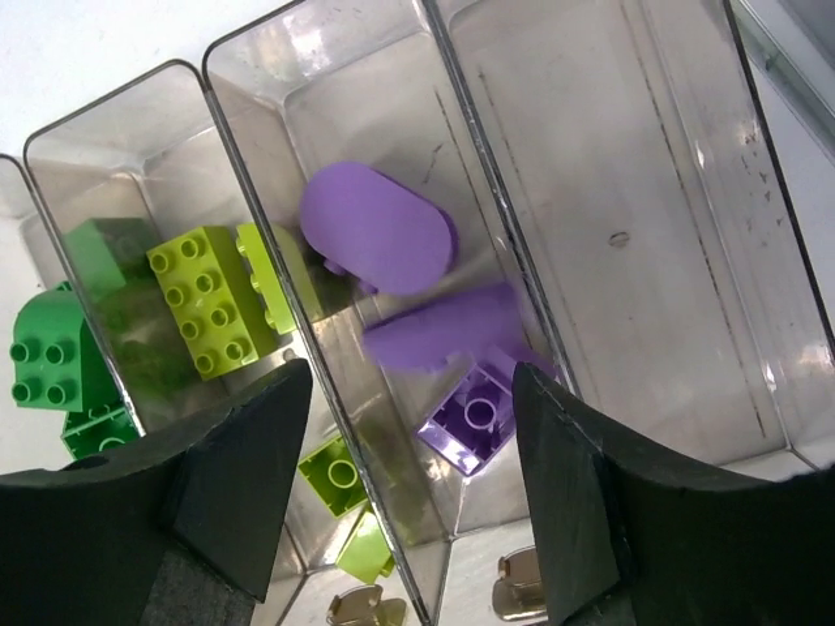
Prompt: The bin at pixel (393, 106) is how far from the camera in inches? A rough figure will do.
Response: 9

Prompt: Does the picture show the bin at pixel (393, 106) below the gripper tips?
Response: no

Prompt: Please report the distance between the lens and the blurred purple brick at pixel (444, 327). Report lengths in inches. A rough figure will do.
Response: 8

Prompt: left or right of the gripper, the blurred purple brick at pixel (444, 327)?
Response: right

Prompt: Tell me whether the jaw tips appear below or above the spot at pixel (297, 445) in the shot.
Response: above

